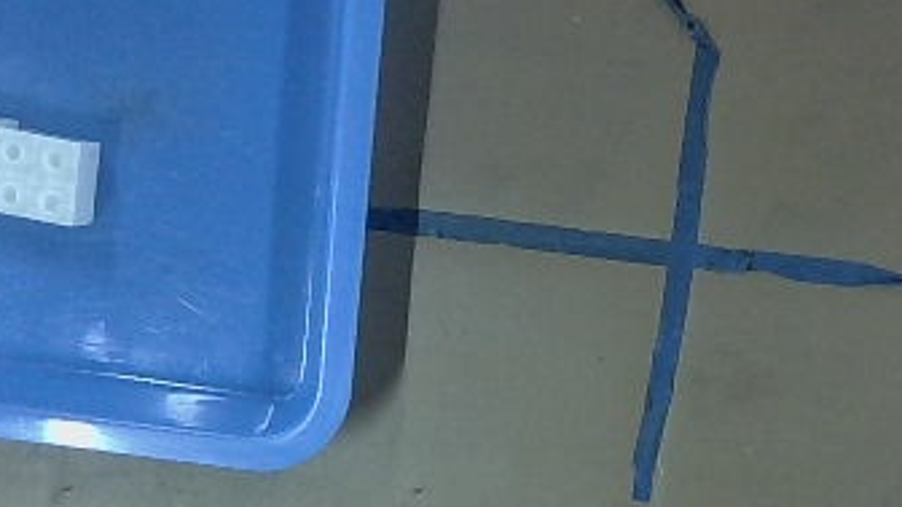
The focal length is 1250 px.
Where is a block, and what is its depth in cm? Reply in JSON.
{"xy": [41, 173], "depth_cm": 47.3}
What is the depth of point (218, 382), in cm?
51.1
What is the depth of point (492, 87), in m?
0.478
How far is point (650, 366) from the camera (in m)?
0.502
